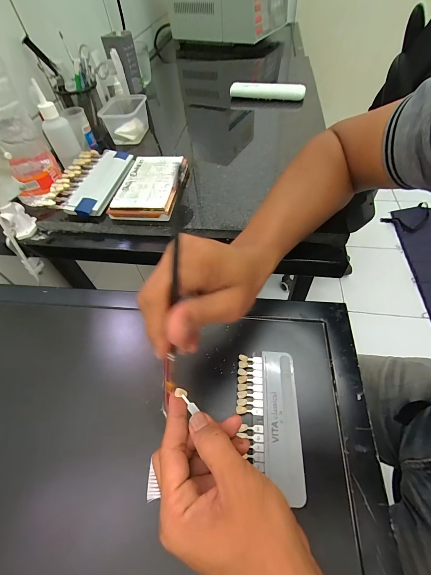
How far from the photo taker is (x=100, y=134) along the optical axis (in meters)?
0.604

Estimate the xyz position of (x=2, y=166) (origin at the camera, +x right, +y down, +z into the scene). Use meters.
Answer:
(-0.296, -0.168, 0.356)

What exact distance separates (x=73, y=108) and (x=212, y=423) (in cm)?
64.5

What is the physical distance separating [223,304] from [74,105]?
1.986 feet

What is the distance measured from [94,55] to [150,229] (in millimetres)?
566

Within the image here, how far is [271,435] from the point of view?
0.270 m

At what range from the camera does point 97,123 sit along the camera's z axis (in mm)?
588

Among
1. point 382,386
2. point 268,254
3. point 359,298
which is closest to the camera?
point 268,254

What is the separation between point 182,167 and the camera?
0.438m

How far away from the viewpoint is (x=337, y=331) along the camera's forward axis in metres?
0.336

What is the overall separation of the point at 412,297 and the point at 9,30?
1574 mm

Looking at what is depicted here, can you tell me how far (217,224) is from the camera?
374 mm

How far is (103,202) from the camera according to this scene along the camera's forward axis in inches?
15.93

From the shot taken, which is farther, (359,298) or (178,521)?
(359,298)

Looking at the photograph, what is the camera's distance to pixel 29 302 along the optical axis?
0.397 m

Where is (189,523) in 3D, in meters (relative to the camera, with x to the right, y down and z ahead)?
(-0.017, 0.156, 0.170)

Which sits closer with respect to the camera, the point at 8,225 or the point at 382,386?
the point at 8,225

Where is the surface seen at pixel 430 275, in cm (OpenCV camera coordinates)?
(104.2, -6.0, 124.6)

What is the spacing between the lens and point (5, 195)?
379 millimetres

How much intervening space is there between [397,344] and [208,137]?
1334 mm

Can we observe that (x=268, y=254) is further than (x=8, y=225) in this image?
No

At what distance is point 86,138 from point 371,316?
1.226m

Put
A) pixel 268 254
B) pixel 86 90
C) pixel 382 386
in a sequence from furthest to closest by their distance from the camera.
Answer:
pixel 86 90, pixel 382 386, pixel 268 254
